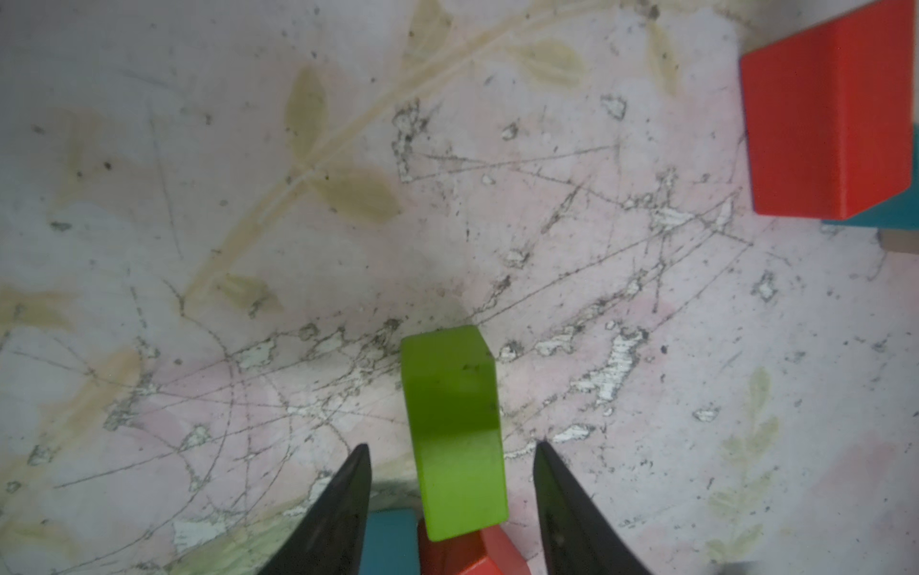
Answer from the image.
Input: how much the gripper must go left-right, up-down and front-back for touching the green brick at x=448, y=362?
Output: 2 mm left, 20 mm up, 19 mm forward
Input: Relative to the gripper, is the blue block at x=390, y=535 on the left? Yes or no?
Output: yes
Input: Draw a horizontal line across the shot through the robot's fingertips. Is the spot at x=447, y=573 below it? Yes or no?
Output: yes
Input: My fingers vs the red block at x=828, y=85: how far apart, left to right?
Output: 118 mm right
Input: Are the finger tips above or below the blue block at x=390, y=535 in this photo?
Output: above
